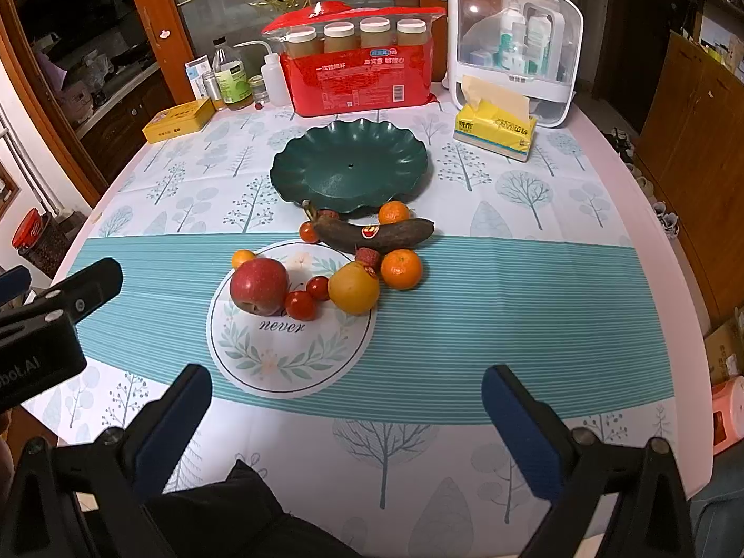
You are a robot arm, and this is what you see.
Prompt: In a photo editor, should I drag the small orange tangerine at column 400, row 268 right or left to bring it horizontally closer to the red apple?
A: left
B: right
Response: A: left

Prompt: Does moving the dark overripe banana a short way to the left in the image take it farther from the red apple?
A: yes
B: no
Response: B: no

